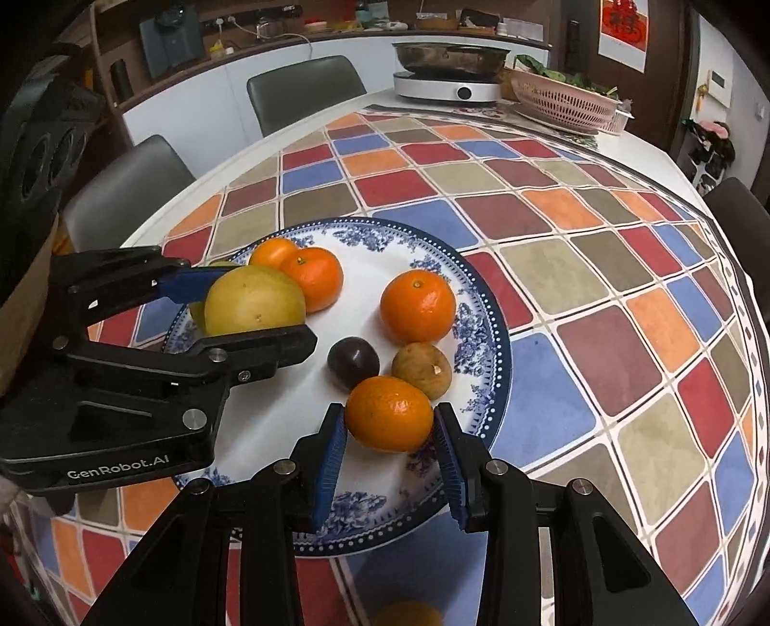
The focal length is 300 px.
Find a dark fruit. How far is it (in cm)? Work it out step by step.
Pixel: (352, 362)
Opposite edges: (333, 372), (374, 349)
Span in the image = sqrt((374 - 333)^2 + (372 - 349)^2) = 47 px
True span ≈ 2.3 cm
Distance from the camera = focal length * true span / span in the image = 300 * 2.3 / 47 = 14.7 cm
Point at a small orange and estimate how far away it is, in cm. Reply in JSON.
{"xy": [389, 414], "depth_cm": 10.7}
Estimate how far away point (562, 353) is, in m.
0.154
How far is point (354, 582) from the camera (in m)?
0.097
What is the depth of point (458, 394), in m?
0.136
